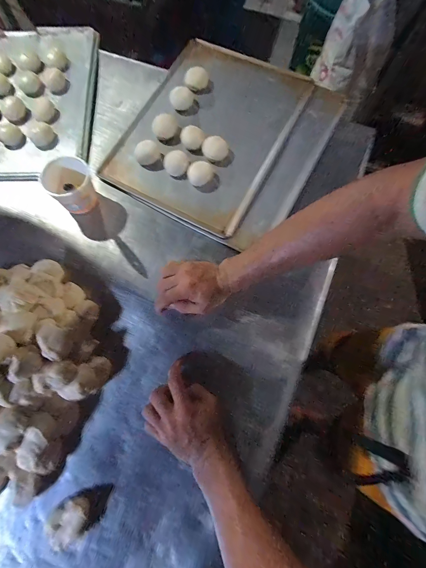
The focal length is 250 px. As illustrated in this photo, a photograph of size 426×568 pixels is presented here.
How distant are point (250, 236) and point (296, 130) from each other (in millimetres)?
276

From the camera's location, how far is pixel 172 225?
0.52 m

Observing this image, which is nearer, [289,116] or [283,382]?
[283,382]

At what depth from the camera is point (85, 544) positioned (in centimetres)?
36.9

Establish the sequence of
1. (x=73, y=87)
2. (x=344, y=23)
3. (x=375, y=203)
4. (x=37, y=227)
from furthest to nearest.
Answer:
(x=344, y=23) → (x=73, y=87) → (x=37, y=227) → (x=375, y=203)

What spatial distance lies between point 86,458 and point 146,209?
46.9 cm

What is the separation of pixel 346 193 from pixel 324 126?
374mm

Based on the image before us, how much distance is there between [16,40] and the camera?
57.8 centimetres

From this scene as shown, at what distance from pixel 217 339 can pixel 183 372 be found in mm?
81

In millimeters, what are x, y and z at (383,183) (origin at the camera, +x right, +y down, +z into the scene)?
(186, -111, 298)

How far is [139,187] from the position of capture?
536mm

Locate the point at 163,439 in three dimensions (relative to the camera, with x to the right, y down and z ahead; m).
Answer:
(-0.077, 0.235, 0.379)

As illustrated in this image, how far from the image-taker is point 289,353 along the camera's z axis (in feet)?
1.47

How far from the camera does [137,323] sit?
45.4 centimetres

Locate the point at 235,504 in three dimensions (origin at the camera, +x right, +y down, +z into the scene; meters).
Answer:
(0.025, 0.274, 0.319)

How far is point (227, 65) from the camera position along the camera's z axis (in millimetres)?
607

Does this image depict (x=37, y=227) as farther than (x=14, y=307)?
Yes

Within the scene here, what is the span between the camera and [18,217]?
0.50 metres

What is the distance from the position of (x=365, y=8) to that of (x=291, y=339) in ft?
3.57

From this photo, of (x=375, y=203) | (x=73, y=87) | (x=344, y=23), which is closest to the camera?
(x=375, y=203)

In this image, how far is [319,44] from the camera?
4.101 feet

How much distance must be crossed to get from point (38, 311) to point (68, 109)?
497 millimetres

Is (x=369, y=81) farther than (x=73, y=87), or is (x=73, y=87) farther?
(x=369, y=81)
